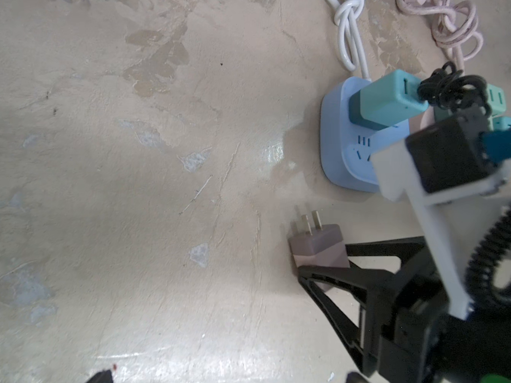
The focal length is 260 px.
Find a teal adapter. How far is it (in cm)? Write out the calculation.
Position in the image: (384, 104)
Endpoints: (376, 80), (396, 124)
Size in the image = sqrt((396 - 376)**2 + (124 - 80)**2) = 48 px
Real size ~ 4.1 cm
Depth = focal length * real size / size in the image = 260 * 4.1 / 48 = 22.2 cm
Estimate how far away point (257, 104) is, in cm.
23.5
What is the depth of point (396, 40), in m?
0.328
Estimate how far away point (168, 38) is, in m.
0.209
